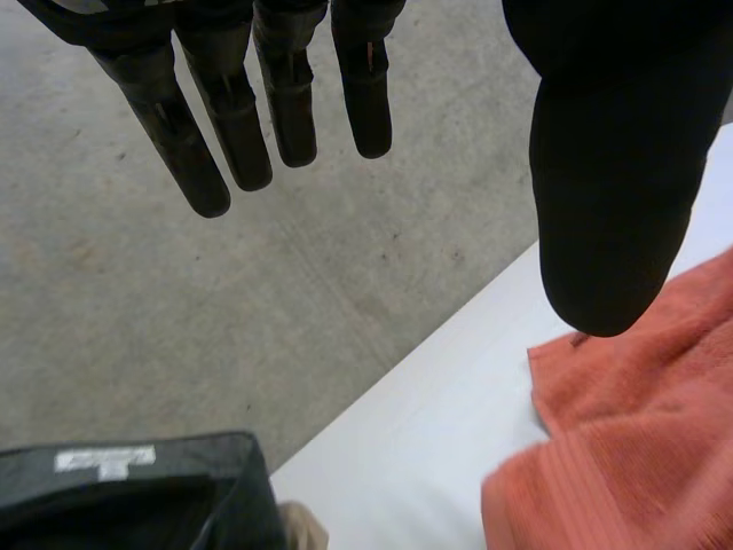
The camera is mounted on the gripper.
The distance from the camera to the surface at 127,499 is 0.350 m.
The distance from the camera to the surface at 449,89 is 0.797 m.
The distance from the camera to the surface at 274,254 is 0.680 m.
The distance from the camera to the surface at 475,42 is 0.821 m.
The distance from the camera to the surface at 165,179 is 0.634 m.
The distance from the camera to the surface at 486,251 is 0.805 m.
